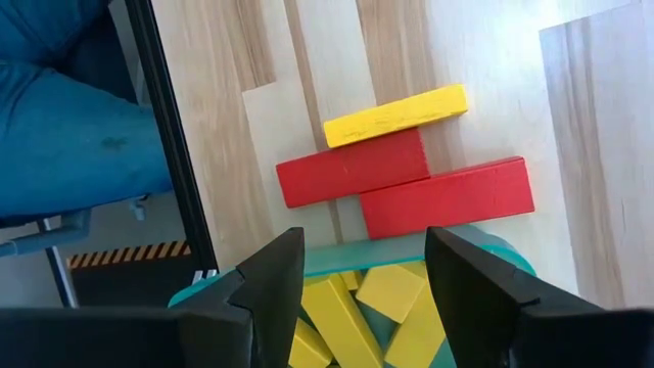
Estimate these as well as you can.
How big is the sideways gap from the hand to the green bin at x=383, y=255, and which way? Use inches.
0.5in to the right

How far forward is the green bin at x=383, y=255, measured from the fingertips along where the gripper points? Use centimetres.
approx. 4.1cm

